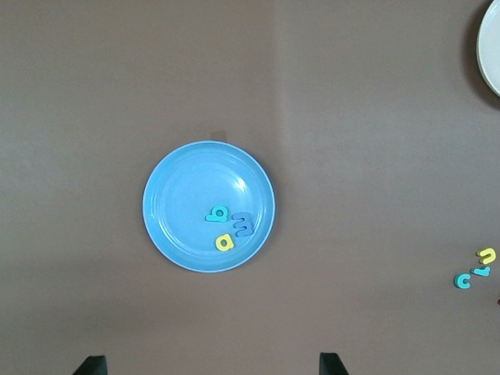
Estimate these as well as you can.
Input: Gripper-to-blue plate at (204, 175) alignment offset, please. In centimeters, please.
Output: left: 4.1 centimeters; up: 10.4 centimeters
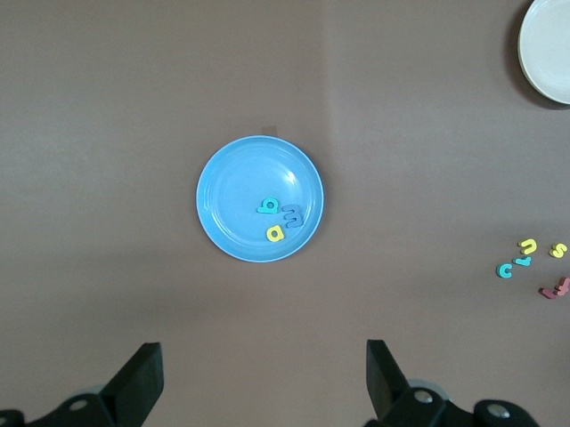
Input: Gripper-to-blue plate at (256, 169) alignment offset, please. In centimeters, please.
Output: left: 4.1 centimeters; up: 10.4 centimeters
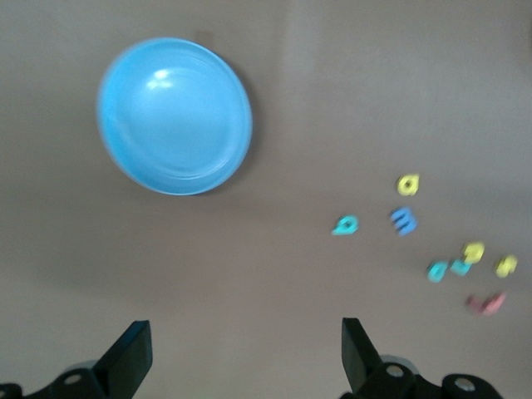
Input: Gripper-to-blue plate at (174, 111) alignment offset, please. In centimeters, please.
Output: left: 11.6 centimeters; up: 16.1 centimeters
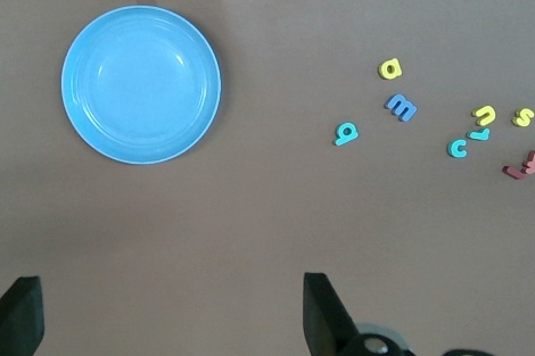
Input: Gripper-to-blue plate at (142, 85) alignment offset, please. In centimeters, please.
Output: left: 6.8 centimeters; up: 6.6 centimeters
